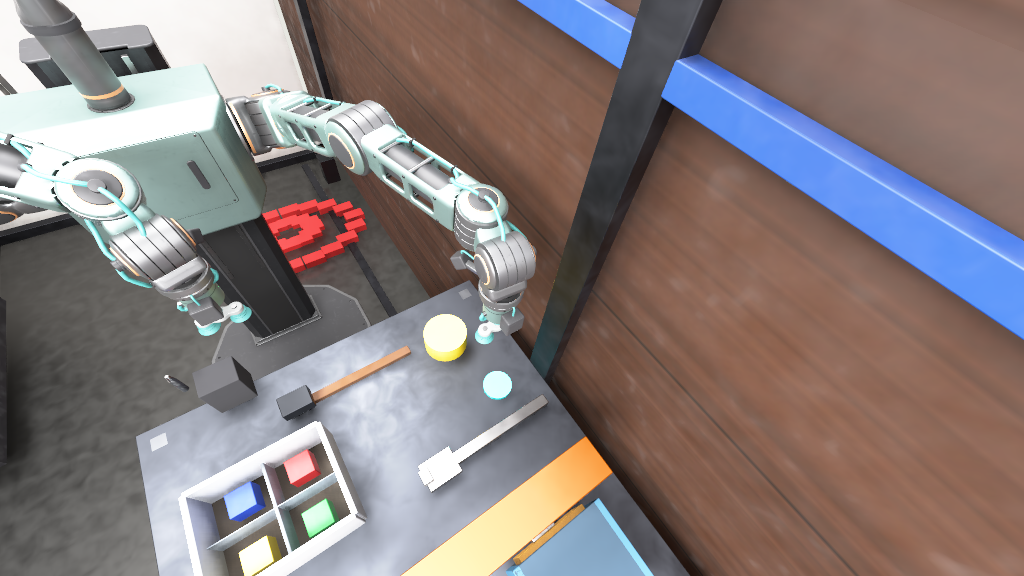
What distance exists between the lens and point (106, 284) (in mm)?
1865

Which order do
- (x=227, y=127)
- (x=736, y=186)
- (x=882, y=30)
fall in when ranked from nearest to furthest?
(x=882, y=30) → (x=736, y=186) → (x=227, y=127)

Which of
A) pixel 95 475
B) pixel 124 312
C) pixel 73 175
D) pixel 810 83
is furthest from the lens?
pixel 124 312

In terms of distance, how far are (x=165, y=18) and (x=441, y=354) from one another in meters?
2.077

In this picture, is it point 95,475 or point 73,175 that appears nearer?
point 73,175

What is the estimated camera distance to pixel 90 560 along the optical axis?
1.281 meters

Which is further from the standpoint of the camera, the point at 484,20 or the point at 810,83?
the point at 484,20

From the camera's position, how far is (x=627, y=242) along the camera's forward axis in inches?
23.01

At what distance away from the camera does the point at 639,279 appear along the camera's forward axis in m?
0.596

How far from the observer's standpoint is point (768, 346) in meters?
0.460

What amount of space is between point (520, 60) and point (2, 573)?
214.4cm

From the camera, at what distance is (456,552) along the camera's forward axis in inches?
18.97

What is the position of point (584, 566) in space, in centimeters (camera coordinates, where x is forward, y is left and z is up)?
(61.1, -11.2, -43.2)

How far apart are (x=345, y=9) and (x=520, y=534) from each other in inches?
55.77

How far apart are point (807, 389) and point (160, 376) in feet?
7.139

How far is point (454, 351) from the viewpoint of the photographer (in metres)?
0.898

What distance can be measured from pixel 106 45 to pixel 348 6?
609 millimetres

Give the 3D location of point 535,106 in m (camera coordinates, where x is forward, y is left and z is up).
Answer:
(0.629, -0.038, 0.290)

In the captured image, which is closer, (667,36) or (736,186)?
(667,36)

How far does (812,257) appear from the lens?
0.380m

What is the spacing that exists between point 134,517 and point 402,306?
119.1 centimetres

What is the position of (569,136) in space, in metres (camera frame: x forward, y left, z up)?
(0.593, -0.087, 0.228)

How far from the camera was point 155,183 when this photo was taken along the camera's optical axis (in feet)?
2.476
